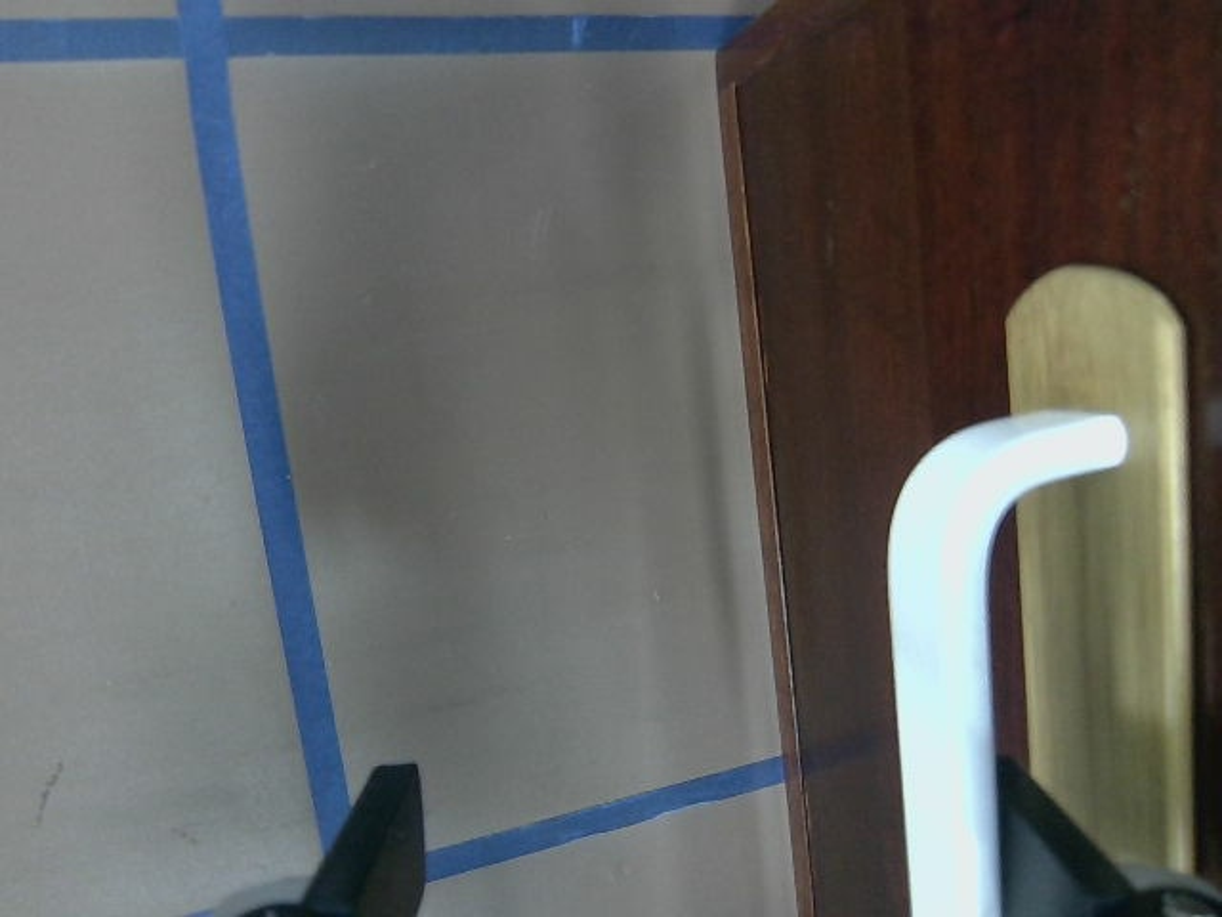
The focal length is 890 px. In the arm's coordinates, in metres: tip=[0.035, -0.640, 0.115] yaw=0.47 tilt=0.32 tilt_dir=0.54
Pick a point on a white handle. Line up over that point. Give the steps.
White handle: pixel (946, 650)
Spot straight below the gripper: (540, 618)
Offset right in the image ~ 0.030 m
Offset up in the image ~ 0.030 m, ignoring height (the point only appears below the landing spot because of the viewpoint)
Image right, in the arm's axes = (cos(yaw), sin(yaw)) = (cos(0.47), sin(0.47)) = (0.892, 0.453)
Image up, in the arm's axes = (-sin(yaw), cos(yaw)) = (-0.453, 0.892)
Move = offset right * image right + offset up * image up = 0.030 * (0.892, 0.453) + 0.030 * (-0.453, 0.892) = (0.013, 0.040) m
Goal = tip + move = (0.035, -0.640) + (0.013, 0.040) = (0.048, -0.600) m
Distance to move = sqrt(0.013**2 + 0.040**2) = 0.042 m
Lined up before the move (within 0.02 m)? 0.042 >= 0.02, so no
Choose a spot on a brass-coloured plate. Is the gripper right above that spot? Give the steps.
Brass-coloured plate: pixel (1100, 572)
Spot straight below the gripper: (540, 618)
Offset right in the image ~ 0.062 m
Offset up in the image ~ 0.039 m
Image right, in the arm's axes = (cos(yaw), sin(yaw)) = (cos(0.47), sin(0.47)) = (0.892, 0.453)
Image up, in the arm's axes = (-sin(yaw), cos(yaw)) = (-0.453, 0.892)
Move = offset right * image right + offset up * image up = 0.062 * (0.892, 0.453) + 0.039 * (-0.453, 0.892) = (0.038, 0.063) m
Goal = tip + move = (0.035, -0.640) + (0.038, 0.063) = (0.073, -0.577) m
Distance to move = sqrt(0.038**2 + 0.063**2) = 0.074 m
Lined up (within 0.02 m)? 0.074 >= 0.02, so no
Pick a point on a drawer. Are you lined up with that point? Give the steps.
Drawer: pixel (860, 381)
Spot straight below the gripper: (540, 618)
Offset right in the image ~ 0.068 m
Offset up in the image ~ 0.071 m
Image right, in the arm's axes = (cos(yaw), sin(yaw)) = (cos(0.47), sin(0.47)) = (0.892, 0.453)
Image up, in the arm's axes = (-sin(yaw), cos(yaw)) = (-0.453, 0.892)
Move = offset right * image right + offset up * image up = 0.068 * (0.892, 0.453) + 0.071 * (-0.453, 0.892) = (0.028, 0.094) m
Goal = tip + move = (0.035, -0.640) + (0.028, 0.094) = (0.063, -0.546) m
Distance to move = sqrt(0.028**2 + 0.094**2) = 0.098 m
Lined up (within 0.02 m)? 0.098 >= 0.02, so no
